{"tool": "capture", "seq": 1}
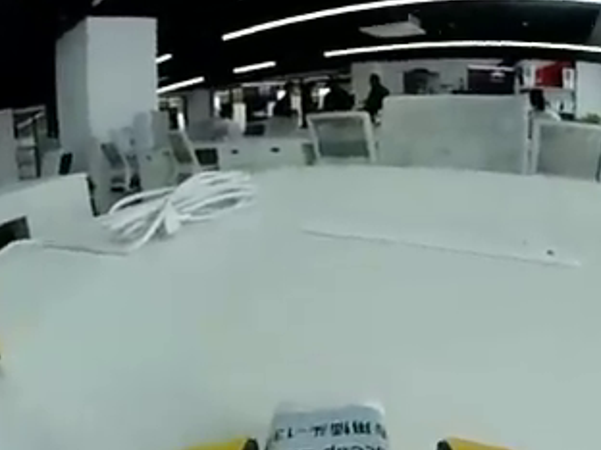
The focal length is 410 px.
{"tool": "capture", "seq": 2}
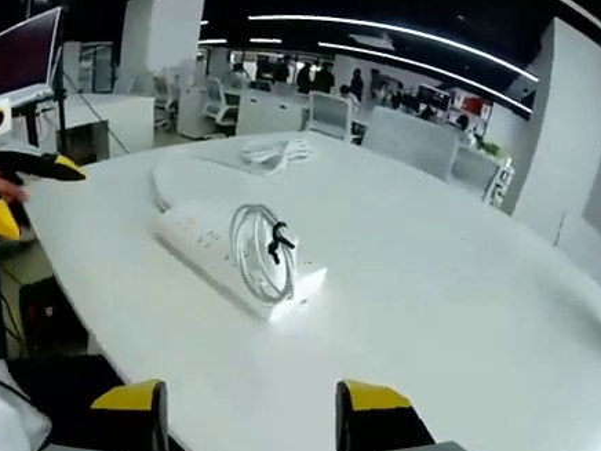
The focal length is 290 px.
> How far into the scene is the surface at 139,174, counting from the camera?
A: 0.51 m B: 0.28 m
A
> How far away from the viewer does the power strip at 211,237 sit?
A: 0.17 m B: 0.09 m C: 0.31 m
C
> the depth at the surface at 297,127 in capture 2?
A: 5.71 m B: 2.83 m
B
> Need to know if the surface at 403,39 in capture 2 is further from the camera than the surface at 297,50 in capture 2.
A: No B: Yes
A
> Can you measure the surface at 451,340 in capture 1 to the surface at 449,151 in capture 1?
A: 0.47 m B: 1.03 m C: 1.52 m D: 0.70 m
B
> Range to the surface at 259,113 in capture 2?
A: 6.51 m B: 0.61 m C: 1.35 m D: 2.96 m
D
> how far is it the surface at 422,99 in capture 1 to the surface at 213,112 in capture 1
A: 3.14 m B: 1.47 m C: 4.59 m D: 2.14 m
C
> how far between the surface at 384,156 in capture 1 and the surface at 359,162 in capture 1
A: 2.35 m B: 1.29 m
B
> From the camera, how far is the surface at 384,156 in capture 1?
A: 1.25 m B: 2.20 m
A
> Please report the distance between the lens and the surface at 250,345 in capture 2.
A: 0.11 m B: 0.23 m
B
